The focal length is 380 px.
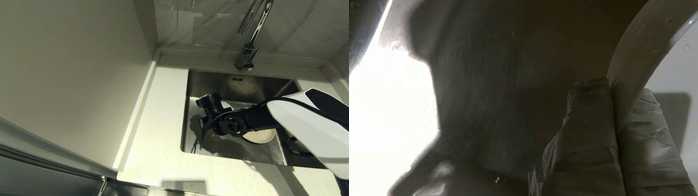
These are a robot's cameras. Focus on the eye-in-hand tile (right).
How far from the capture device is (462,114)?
0.780 feet

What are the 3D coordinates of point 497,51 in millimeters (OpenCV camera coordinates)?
(-15, -28, 238)

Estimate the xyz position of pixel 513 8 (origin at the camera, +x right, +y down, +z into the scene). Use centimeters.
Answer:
(-0.5, -5.4, 23.7)

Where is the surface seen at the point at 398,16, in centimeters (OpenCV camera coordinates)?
(-7.0, -4.6, 23.1)

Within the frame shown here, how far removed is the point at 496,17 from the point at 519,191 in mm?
108

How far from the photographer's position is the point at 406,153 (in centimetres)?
23.4

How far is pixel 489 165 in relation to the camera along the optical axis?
24.0 centimetres

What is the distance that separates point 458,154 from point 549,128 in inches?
2.28

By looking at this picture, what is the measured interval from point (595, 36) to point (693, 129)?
93 millimetres

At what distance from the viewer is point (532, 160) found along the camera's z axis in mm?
243

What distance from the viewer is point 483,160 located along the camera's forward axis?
24.0 cm

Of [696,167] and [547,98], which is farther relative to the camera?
[547,98]

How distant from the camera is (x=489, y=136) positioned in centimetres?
24.0

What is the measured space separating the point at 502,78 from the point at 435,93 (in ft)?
0.133

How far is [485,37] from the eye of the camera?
237 millimetres

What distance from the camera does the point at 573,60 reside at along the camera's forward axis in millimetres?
242

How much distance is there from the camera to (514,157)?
242mm

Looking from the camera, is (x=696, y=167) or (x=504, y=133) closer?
(x=696, y=167)

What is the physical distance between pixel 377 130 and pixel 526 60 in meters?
0.096
